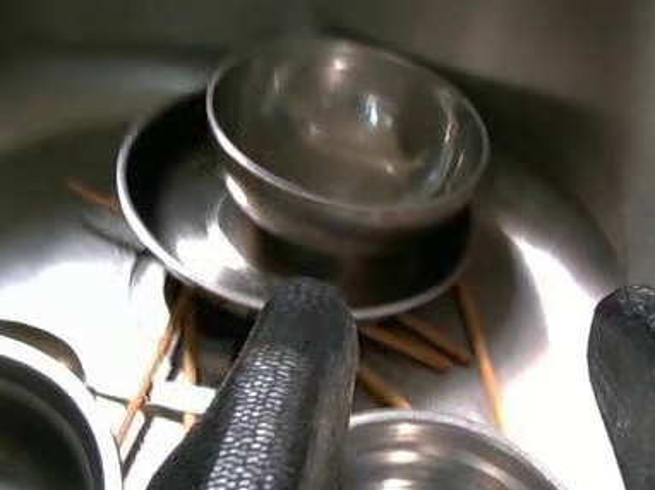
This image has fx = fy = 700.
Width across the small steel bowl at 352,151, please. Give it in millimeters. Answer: Approx. 142 millimeters
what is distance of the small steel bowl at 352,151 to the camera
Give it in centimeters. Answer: Approx. 40.1 centimeters
